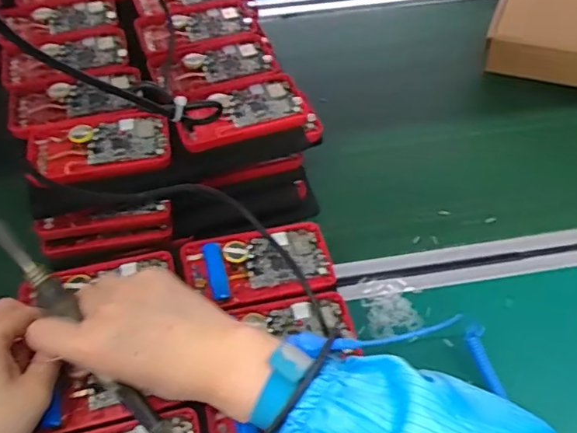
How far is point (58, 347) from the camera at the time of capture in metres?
0.36

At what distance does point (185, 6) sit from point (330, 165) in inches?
9.50

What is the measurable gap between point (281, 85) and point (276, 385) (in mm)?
315

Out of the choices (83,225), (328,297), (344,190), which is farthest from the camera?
(344,190)

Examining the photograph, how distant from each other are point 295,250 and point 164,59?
23.9 cm

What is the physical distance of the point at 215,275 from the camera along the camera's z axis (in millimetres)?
447

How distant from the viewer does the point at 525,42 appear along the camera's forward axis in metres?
0.66

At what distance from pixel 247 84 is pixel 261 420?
332mm

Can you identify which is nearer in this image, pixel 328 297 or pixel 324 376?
pixel 324 376

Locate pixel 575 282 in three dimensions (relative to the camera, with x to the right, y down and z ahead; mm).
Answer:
(275, 63, 537)

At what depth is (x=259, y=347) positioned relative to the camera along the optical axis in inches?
13.27

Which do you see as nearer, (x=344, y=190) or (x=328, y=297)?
(x=328, y=297)

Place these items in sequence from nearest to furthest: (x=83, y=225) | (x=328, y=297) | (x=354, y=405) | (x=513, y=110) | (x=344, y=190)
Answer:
(x=354, y=405), (x=328, y=297), (x=83, y=225), (x=344, y=190), (x=513, y=110)

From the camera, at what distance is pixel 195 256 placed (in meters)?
0.46

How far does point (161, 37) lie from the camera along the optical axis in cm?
56.7

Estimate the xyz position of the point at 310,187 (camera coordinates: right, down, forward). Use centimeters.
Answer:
(2.3, -3.1, 60.0)

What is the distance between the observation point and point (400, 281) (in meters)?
0.54

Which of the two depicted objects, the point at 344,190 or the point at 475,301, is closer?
the point at 475,301

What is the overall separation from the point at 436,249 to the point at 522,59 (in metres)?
0.28

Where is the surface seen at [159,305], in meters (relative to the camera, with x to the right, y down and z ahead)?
(-0.078, 0.053, 0.331)

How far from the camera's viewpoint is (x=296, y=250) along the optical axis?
0.47 meters

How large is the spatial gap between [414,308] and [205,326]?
0.835 feet

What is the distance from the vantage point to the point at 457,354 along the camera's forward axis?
1.636 feet
